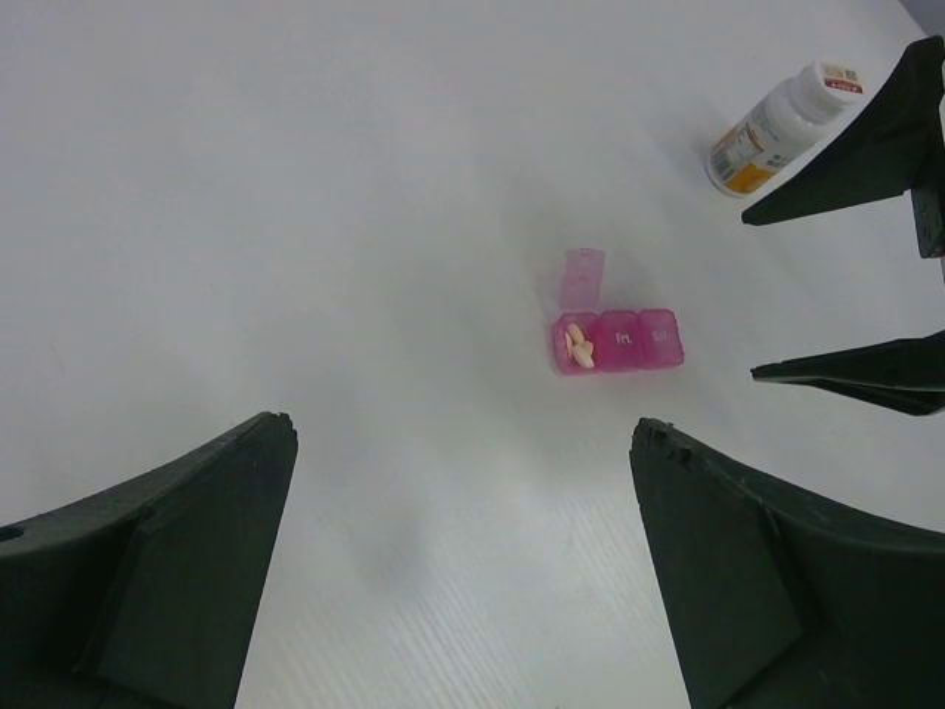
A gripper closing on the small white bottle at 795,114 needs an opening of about 4.7 centimetres.
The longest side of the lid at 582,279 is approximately 3.9 centimetres.
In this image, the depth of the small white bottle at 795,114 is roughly 39.1 centimetres.
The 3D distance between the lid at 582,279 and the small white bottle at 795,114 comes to 19.2 centimetres.
